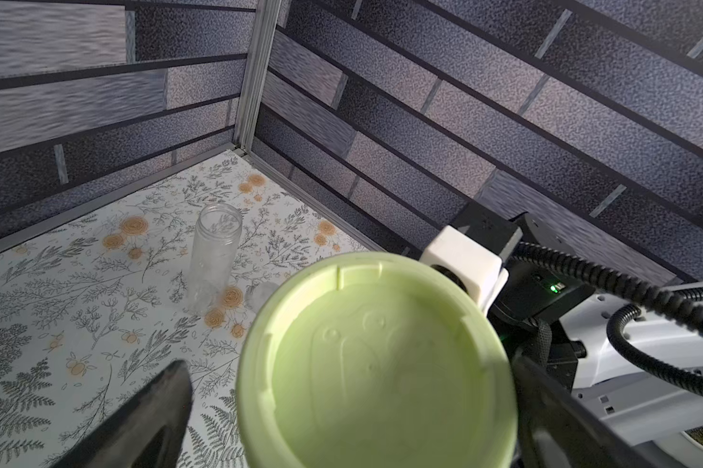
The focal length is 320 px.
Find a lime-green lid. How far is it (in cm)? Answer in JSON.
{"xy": [373, 385], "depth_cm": 9.0}
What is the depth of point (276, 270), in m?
0.592
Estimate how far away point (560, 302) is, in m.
0.225
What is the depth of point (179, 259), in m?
0.534
